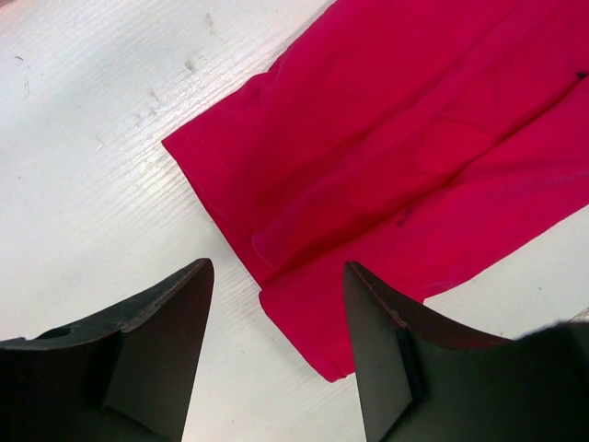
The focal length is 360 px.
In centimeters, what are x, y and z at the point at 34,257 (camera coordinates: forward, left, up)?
(24.7, 17.8, -2.1)

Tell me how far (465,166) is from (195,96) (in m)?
0.19

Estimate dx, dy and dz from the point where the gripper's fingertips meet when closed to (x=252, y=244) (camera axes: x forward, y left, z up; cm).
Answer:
(9.9, 2.1, 0.5)

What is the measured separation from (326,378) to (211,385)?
0.09 m

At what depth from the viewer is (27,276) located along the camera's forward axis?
0.818 feet

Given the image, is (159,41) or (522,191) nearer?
(159,41)

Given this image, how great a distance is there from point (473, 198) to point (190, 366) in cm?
21.9

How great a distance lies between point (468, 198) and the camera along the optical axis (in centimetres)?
25.1

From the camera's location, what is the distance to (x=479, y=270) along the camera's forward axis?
0.27m

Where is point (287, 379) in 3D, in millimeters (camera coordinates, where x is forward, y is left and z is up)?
(284, 3, -121)

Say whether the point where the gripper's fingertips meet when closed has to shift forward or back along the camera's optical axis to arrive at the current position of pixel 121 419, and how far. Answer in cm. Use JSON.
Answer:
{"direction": "back", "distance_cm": 7.5}

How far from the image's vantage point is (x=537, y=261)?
0.28m

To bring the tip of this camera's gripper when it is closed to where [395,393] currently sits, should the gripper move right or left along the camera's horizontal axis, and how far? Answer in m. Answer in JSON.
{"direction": "right", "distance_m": 0.028}

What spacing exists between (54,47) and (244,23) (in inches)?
4.63

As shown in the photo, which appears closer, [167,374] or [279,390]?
[167,374]

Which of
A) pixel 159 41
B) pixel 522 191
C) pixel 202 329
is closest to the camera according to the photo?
pixel 202 329

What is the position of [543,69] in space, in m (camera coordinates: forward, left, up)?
(0.239, -0.169, 0.105)

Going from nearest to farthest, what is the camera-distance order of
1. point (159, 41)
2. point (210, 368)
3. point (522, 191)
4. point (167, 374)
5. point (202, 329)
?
1. point (167, 374)
2. point (202, 329)
3. point (159, 41)
4. point (522, 191)
5. point (210, 368)

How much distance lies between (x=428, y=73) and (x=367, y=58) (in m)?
0.04

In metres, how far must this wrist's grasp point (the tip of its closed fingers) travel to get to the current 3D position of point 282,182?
0.10

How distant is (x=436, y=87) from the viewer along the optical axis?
23.4 centimetres

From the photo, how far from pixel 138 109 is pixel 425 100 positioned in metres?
0.19

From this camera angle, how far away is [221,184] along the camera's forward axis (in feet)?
0.79

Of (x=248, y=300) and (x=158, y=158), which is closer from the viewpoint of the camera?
(x=158, y=158)

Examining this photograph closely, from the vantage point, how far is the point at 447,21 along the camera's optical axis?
0.739 feet

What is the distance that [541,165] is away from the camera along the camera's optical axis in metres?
0.25

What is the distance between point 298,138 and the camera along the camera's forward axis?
23.7 centimetres
